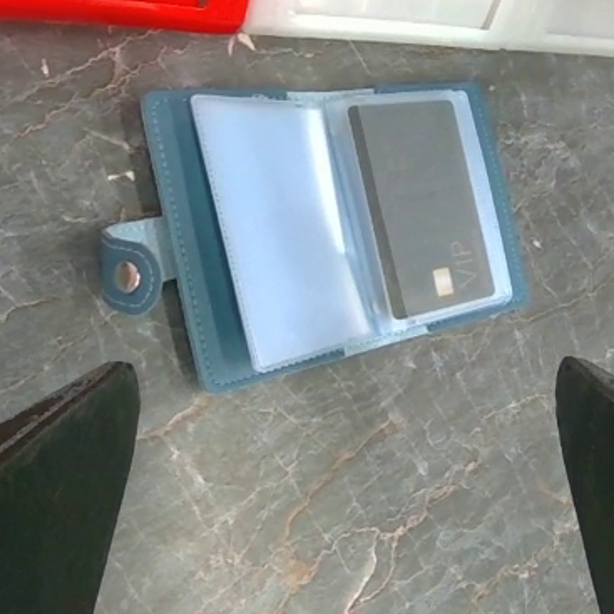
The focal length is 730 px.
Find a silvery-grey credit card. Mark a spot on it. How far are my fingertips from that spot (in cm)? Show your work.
Where the fingertips would meet: at (345, 378), depth ~ 14.9 cm
Silvery-grey credit card: at (404, 131), depth ~ 29.3 cm
Forward = object depth - fingertip depth = 29.3 - 14.9 = 14.4 cm
Right of the fingertips ~ 2.2 cm
Down from the fingertips ~ -8.2 cm
Total distance = sqrt(forward**2 + right**2 + down**2) = sqrt(14.4**2 + 2.2**2 + (-8.2)**2) = 16.7 cm
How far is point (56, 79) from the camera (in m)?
0.239
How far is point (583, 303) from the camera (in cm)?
34.9
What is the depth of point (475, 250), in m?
0.305
